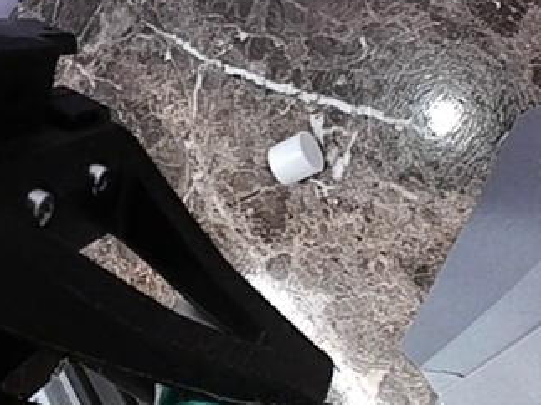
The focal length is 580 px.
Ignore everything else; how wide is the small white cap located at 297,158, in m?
approximately 0.029 m
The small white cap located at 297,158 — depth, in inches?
approximately 11.9 in
